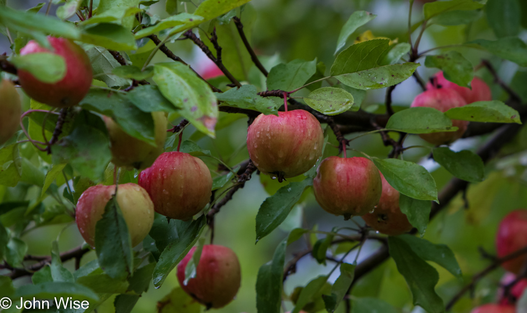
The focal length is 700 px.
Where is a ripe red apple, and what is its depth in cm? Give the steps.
Pixel: (127, 206)
Endpoints: (75, 210), (153, 210)
Size in pixels = 153 - 75 = 78 px
Physical size ~ 5.8 cm
Distance from the camera = focal length * physical size / size in pixels = 700 * 5.8 / 78 = 52.1 cm
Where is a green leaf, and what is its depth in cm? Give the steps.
Pixel: (378, 76)
Endpoints: (341, 82), (419, 65)
Size in pixels = sqrt((419 - 341)**2 + (82 - 65)**2) = 80 px
Physical size ~ 6.4 cm
Distance from the camera = focal length * physical size / size in pixels = 700 * 6.4 / 80 = 56.0 cm
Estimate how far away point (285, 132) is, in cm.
52.8
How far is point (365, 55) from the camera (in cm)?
57.1
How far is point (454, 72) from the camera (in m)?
0.68
